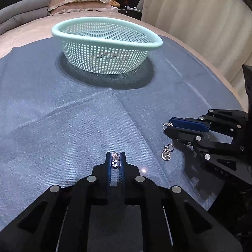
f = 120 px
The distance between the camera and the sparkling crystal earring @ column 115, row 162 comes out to four inches.
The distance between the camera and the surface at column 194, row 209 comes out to two inches.
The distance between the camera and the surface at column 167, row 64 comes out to ten inches.
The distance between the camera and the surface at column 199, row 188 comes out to five inches.
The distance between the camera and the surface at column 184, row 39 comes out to thirty-four inches.
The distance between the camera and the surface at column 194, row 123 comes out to five inches.
